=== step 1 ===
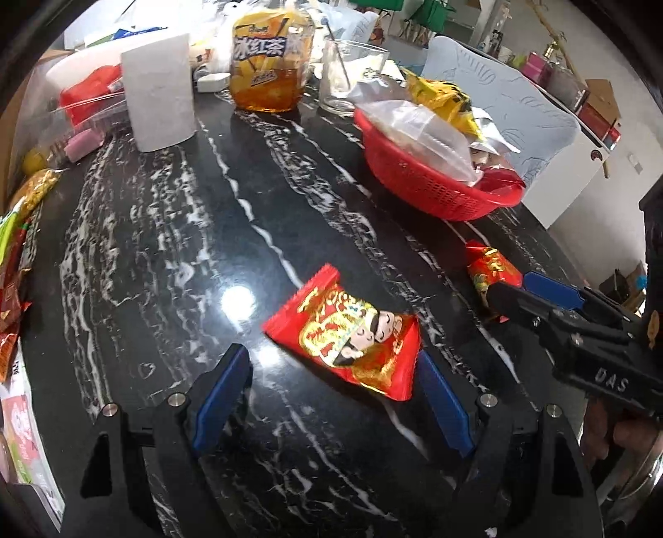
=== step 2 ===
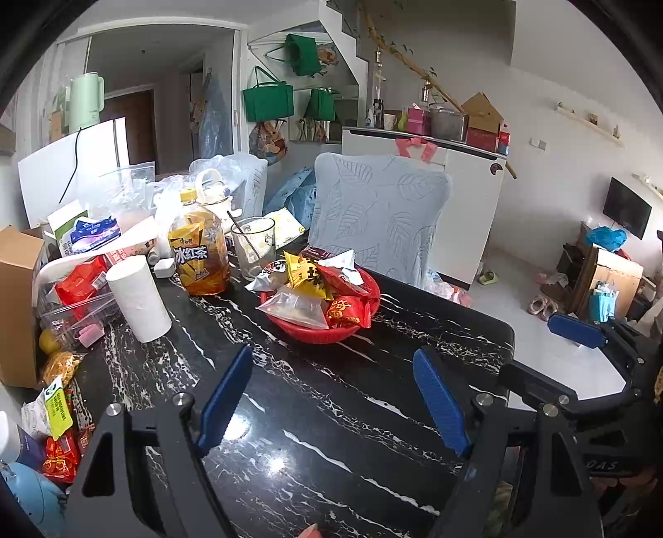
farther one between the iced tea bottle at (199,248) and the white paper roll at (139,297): The iced tea bottle.
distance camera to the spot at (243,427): 250 mm.
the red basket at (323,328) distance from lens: 306 mm.
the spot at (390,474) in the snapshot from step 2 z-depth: 208 mm.
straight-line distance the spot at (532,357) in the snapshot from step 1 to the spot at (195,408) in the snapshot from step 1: 233 mm.
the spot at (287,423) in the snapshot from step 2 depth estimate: 260 mm.
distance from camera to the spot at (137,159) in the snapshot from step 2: 2516 mm.
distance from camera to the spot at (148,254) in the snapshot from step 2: 510 mm.
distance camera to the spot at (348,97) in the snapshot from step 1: 181 mm.
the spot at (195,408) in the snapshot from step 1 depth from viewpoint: 68 mm.
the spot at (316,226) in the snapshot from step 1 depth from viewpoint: 181 mm.
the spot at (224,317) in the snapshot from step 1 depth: 134 mm.
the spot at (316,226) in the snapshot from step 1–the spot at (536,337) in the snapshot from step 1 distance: 214 mm.
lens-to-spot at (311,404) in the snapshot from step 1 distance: 119 mm.
